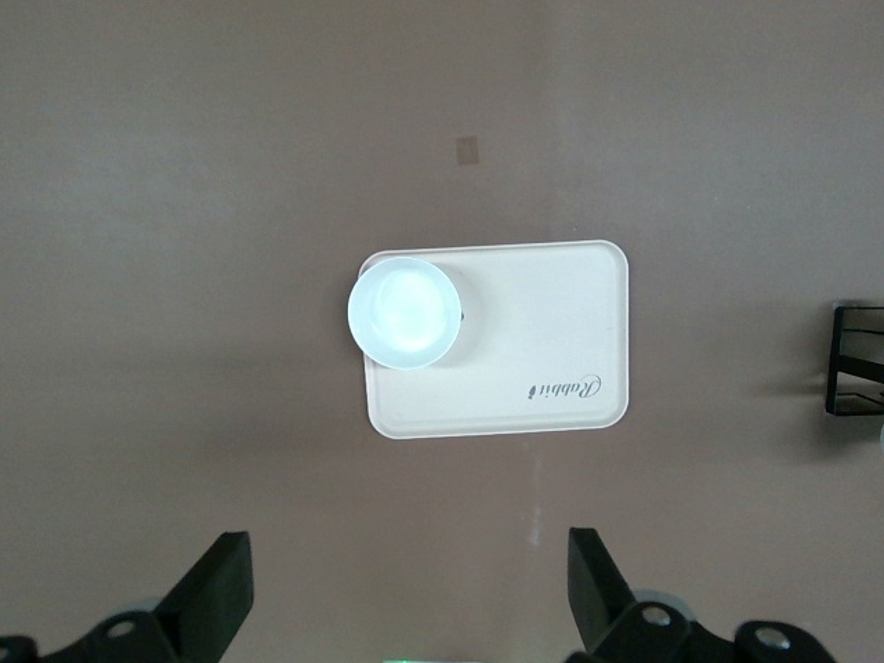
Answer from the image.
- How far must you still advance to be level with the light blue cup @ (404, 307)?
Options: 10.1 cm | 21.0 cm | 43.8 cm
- 43.8 cm
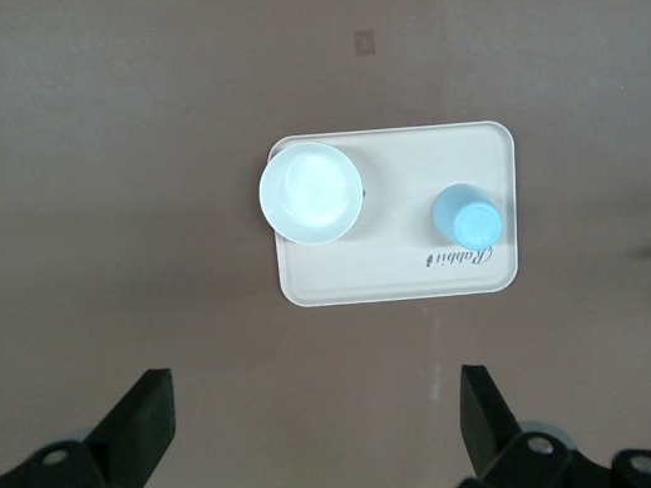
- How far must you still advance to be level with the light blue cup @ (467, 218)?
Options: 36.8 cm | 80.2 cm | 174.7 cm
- 36.8 cm
